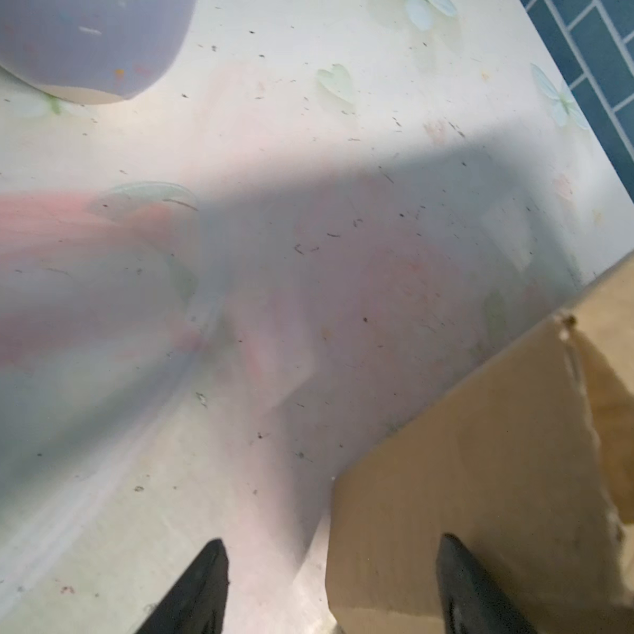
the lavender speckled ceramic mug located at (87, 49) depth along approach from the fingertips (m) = 0.123
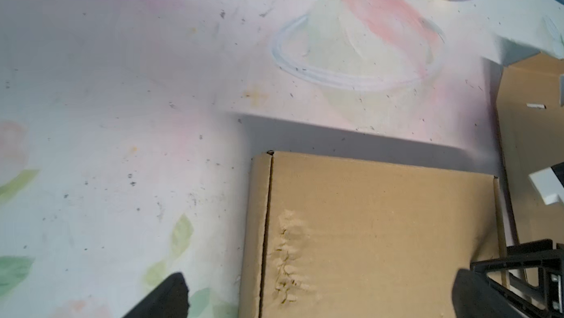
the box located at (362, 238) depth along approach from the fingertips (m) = 0.115
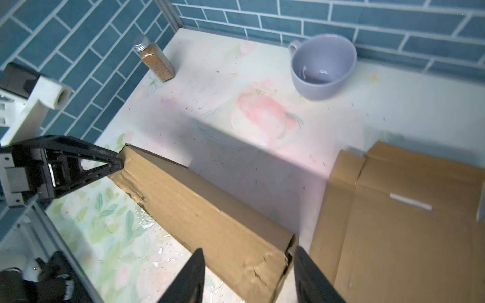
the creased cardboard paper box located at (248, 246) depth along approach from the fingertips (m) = 0.054
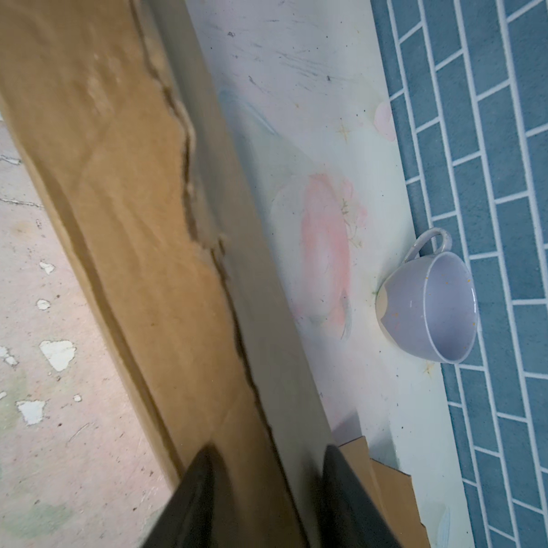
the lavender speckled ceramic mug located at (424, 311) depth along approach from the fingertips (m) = 0.211
